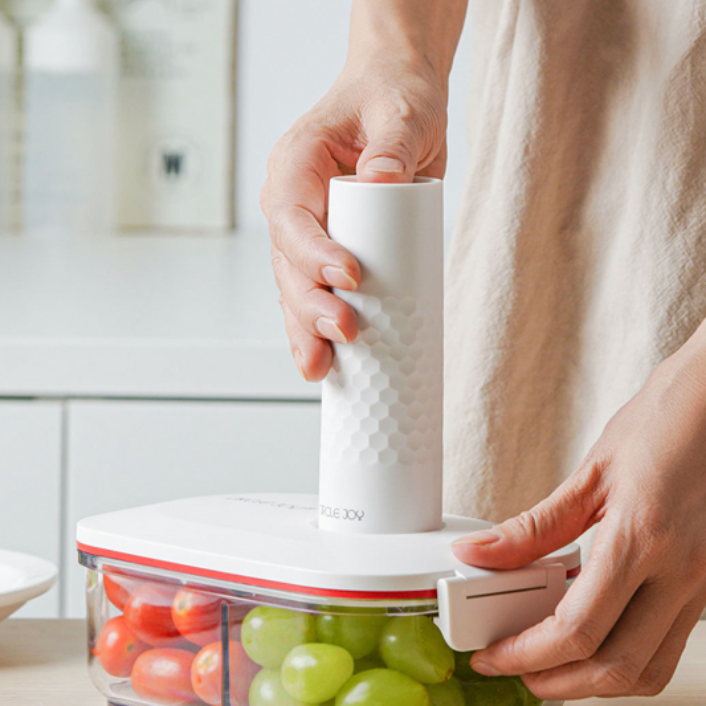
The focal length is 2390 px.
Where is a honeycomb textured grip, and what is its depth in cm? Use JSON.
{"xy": [386, 363], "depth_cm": 94.1}
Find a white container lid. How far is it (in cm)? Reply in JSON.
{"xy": [282, 547], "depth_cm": 91.0}
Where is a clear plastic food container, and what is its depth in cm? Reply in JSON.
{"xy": [288, 635], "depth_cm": 89.6}
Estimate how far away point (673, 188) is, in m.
1.24
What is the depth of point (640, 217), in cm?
124.8
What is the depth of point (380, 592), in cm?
88.1
